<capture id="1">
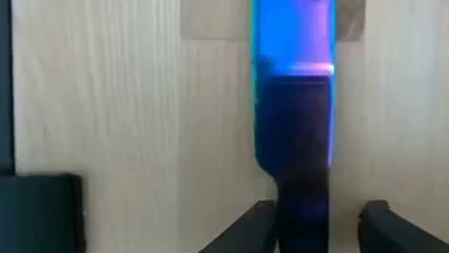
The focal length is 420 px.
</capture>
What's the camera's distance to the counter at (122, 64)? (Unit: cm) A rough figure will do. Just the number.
10
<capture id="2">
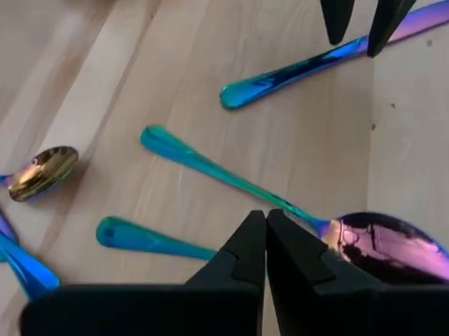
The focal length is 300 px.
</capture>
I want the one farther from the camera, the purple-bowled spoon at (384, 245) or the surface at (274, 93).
surface at (274, 93)
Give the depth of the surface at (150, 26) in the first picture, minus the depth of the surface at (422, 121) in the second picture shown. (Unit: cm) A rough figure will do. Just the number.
-9
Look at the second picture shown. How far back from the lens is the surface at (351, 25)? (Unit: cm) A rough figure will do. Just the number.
23
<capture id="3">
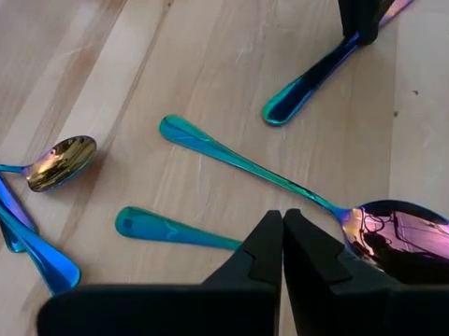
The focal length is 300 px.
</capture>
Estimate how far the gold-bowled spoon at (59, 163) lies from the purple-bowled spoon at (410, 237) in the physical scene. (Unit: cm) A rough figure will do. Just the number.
21
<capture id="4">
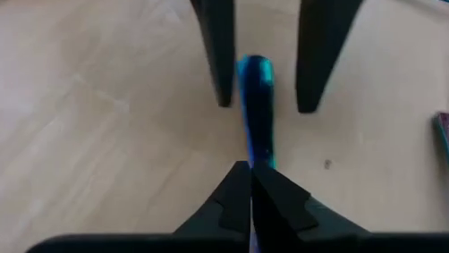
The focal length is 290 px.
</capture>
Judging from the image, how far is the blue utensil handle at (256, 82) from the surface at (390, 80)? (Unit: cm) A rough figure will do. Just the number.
8
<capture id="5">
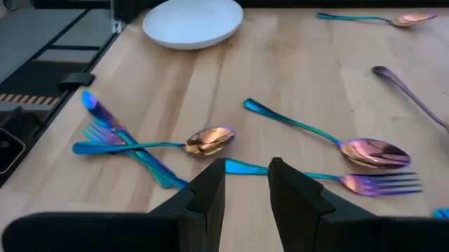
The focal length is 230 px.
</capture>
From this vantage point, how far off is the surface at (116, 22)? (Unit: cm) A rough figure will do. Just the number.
48
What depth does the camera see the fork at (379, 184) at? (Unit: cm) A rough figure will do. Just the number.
24
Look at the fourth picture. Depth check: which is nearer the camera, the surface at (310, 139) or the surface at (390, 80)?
surface at (310, 139)
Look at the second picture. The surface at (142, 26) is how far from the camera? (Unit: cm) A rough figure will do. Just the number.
27
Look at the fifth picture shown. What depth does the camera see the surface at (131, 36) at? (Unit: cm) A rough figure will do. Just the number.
47
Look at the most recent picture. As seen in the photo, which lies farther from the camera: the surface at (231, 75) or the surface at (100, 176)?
surface at (231, 75)
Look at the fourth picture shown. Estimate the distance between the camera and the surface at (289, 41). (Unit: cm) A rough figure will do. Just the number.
18
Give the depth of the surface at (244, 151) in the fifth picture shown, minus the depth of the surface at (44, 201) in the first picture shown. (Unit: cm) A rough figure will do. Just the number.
18
